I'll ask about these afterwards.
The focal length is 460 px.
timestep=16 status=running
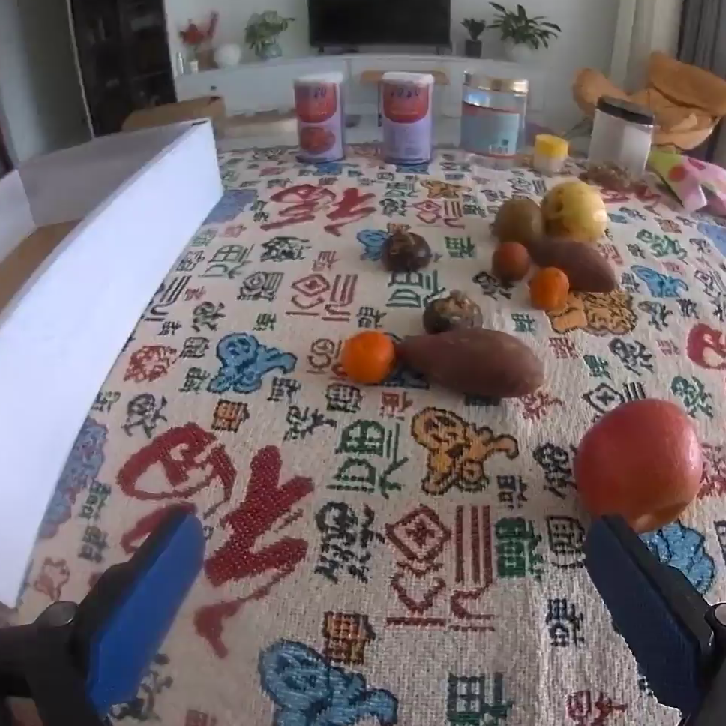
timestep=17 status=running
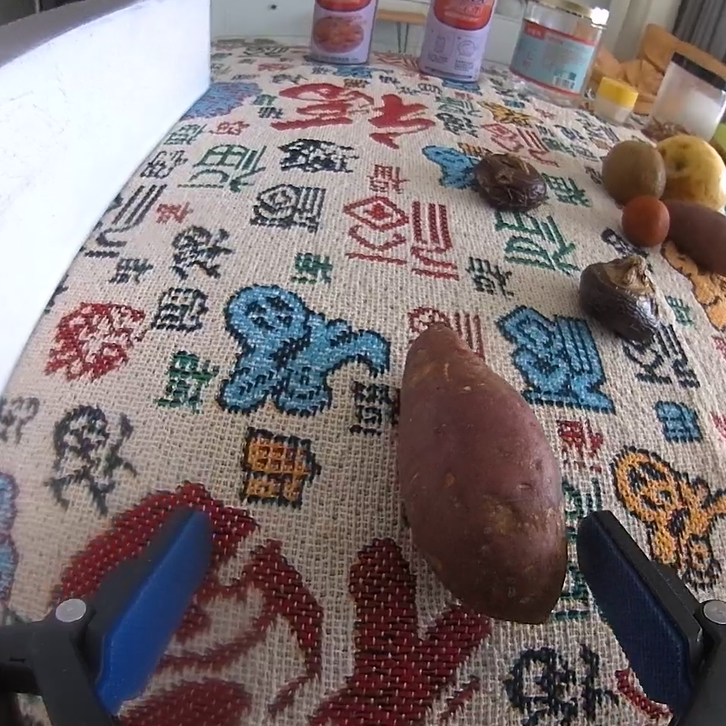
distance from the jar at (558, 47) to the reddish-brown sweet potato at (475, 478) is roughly 18.5 in
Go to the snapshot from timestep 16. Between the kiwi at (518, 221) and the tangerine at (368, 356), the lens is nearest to the tangerine.
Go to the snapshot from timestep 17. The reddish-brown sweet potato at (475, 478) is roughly 1.5 in across.
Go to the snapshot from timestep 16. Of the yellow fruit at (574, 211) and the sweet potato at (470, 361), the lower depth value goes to the sweet potato.
